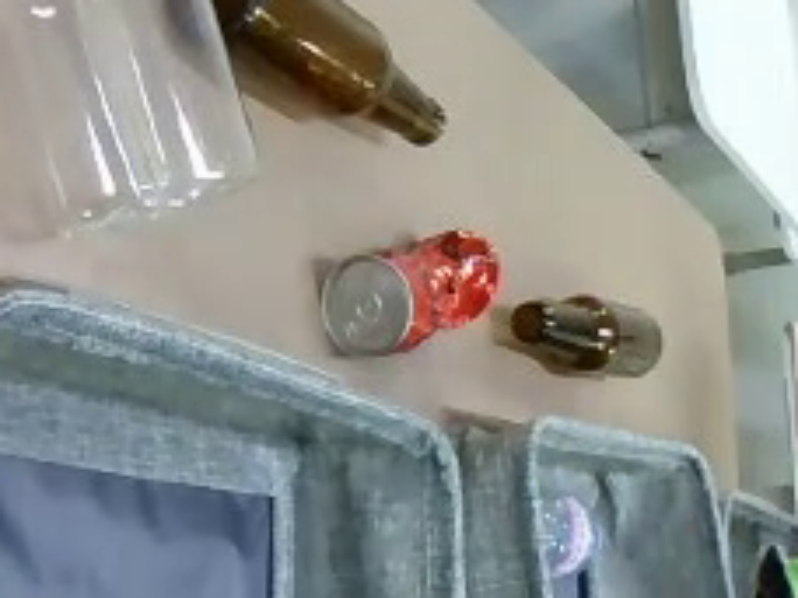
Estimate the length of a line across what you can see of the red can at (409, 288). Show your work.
Actual span: about 4.3 cm
Opposite edges: (400, 251), (422, 336)
Span in the image = sqrt((422 - 400)^2 + (336 - 251)^2) = 88 px
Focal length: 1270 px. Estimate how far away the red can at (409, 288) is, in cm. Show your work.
Distance from the camera = focal length * actual span / span in the image = 1270 * 4.3 / 88 = 62.1 cm
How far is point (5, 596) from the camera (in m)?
0.425
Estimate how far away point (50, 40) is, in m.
0.465
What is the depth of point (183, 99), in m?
0.470
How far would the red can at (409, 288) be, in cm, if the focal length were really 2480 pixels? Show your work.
Distance from the camera = focal length * actual span / span in the image = 2480 * 4.3 / 88 = 121.2 cm
